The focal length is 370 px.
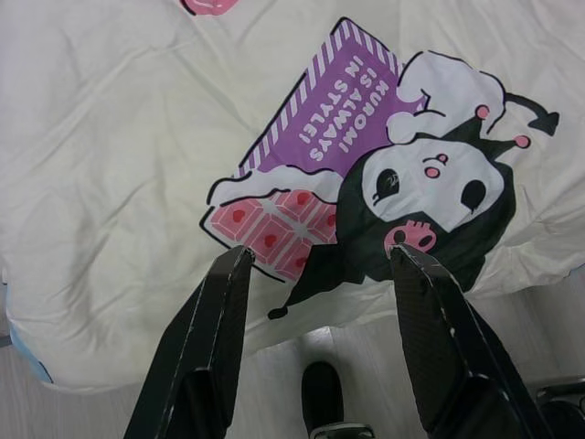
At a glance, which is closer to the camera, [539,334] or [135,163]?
[135,163]

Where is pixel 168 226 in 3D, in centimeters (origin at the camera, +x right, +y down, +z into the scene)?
(-8.3, 0.4, 23.7)

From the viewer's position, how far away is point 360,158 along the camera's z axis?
257 millimetres

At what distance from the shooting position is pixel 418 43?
27.5 centimetres

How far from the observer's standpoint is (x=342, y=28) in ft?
0.860

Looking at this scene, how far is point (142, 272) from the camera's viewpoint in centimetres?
24.2

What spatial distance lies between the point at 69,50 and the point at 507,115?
0.316 m

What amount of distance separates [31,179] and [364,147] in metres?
0.220

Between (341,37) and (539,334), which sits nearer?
(341,37)

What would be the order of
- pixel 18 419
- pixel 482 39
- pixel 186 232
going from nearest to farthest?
pixel 186 232 < pixel 482 39 < pixel 18 419

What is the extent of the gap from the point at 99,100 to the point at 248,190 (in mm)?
121

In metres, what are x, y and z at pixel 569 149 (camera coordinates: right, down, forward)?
(0.201, -0.053, 0.275)

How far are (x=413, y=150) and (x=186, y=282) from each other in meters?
0.183

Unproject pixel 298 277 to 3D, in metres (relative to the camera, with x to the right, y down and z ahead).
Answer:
(0.000, 0.042, 0.273)

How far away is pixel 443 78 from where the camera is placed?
0.894 feet

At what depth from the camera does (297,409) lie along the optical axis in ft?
2.210

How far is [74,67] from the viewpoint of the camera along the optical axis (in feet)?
0.827

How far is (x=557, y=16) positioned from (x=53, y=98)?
369 mm

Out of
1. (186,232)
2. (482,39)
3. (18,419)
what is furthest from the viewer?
(18,419)

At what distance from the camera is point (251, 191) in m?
0.247

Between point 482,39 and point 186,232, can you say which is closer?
point 186,232

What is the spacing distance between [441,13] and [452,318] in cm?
28.4

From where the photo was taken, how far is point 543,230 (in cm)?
32.2
